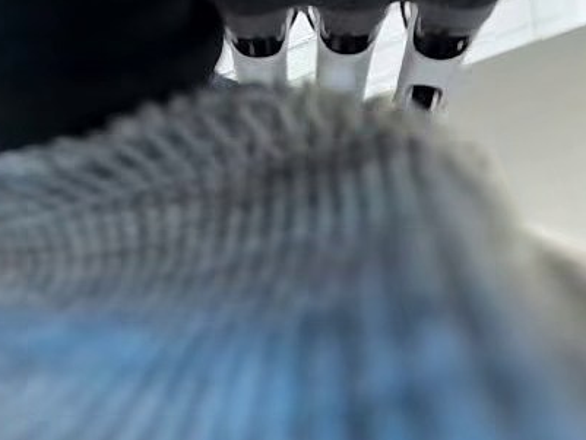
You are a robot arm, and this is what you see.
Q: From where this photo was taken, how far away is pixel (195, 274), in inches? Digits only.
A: 3.0
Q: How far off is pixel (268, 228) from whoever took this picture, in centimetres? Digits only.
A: 8.0
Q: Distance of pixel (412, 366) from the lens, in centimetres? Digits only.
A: 6.2
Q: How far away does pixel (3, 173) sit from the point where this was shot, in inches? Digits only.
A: 3.0
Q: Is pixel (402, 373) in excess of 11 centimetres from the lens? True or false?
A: False
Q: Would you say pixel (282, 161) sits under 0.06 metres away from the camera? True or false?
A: False
